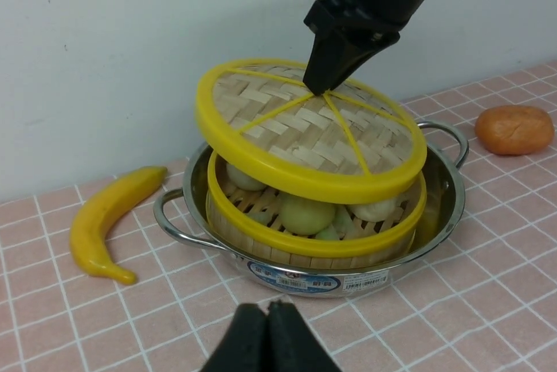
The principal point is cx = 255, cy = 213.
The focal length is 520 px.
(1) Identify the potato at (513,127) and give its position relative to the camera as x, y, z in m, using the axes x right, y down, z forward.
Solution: (0.311, -0.103, 0.626)
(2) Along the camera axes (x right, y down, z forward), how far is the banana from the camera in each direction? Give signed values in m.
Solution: (-0.138, -0.027, 0.577)
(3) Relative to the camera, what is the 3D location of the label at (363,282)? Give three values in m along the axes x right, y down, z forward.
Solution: (0.092, 0.059, 0.440)
